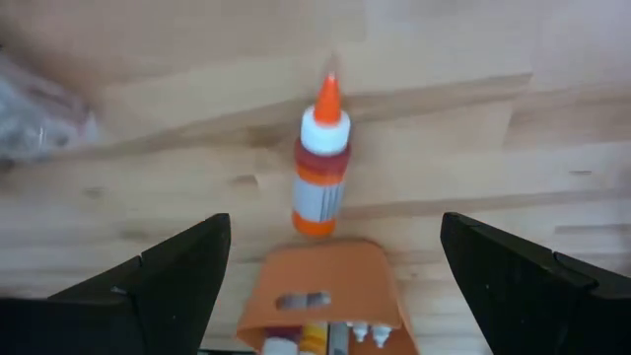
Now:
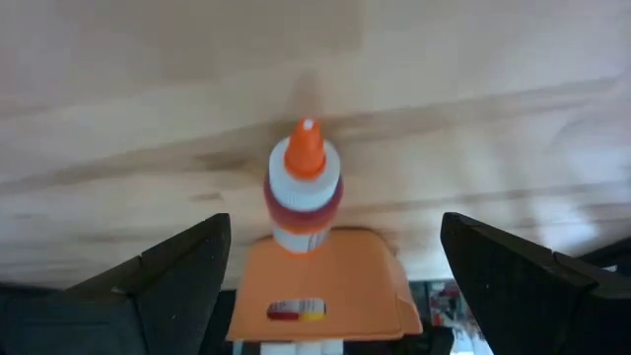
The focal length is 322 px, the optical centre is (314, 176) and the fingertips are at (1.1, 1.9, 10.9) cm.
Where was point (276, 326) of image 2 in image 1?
[284, 314]
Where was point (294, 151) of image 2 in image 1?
[320, 100]
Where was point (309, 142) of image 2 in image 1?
[331, 91]
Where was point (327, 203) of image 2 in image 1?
[342, 151]
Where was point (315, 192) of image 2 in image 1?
[332, 138]
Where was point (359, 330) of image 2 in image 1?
[361, 316]
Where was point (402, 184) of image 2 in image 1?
[401, 183]
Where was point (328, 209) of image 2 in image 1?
[342, 158]
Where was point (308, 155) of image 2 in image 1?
[330, 102]
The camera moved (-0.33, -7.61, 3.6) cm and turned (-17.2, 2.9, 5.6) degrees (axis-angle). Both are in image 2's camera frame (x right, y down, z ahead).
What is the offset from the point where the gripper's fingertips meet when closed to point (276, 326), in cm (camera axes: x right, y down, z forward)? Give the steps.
In image 1: (284, 314)
Lens distortion: small
With the camera's turn undone = (284, 314) rotated by (17.2, -2.9, -5.6) degrees = (278, 213)
Parallax in y = 213 - 326 = -113 px
Pixels from centre = 213 - 176 = 37 px
Depth = (focal length × move down - pixels from centre × move ahead) / parallax = (322 × (-7.61) - 37 × 3.6) / (-113) = (-2450.42 - 133.2) / (-113) = -2583.62 / (-113) = 22.9 cm
Right of the camera = (x - centre x) × depth / focal length = (276 - 314) × 22.9 / 322 = -2.7 cm
Down from the camera = (y - centre y) × depth / focal length = (326 - 176) × 22.9 / 322 = 10.7 cm
From the fingertips = (right, down, depth) - fingertips = (-2.7, 10.7, 22.9) - (1.1, 1.9, 10.9) = (-3.8, 8.8, 12.0) cm
Between the fingers? no
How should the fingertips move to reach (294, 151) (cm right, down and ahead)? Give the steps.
In image 1: (320, 100)
Lens distortion: small
With the camera's turn undone = (320, 100) rotated by (17.2, -2.9, -5.6) degrees = (290, -13)
Parallax in y = -13 - 151 = -164 px
Pixels from centre = -13 - 176 = -189 px
Depth = (focal length × move down - pixels from centre × move ahead) / parallax = (322 × (-7.61) - (-189) × 3.6) / (-164) = (-2450.42 - (-680.4)) / (-164) = -1770.02 / (-164) = 10.8 cm
Right of the camera = (x - centre x) × depth / focal length = (294 - 314) × 10.8 / 322 = -0.7 cm
Down from the camera = (y - centre y) × depth / focal length = (151 - 176) × 10.8 / 322 = -0.8 cm
From the fingertips = (right, down, depth) - fingertips = (-0.7, -0.8, 10.8) - (1.1, 1.9, 10.9) = (-1.8, -2.7, -0.1) cm
Between the fingers? no
